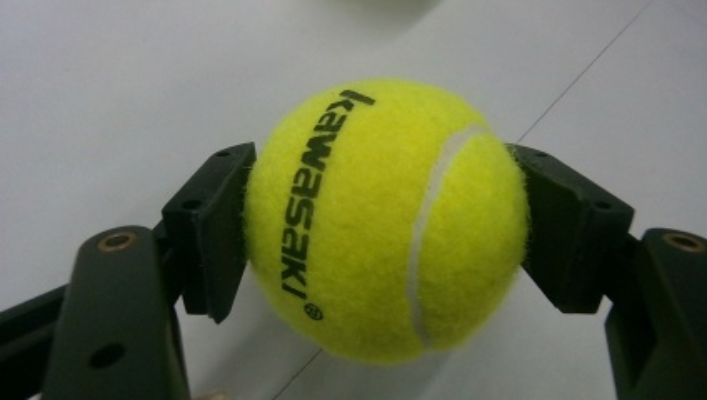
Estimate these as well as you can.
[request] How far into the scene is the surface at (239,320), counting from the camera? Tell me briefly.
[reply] Depth: 11.3 cm.
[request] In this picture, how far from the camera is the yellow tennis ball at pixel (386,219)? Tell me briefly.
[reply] 6.6 cm from the camera.
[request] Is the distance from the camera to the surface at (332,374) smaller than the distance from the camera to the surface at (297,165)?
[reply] no
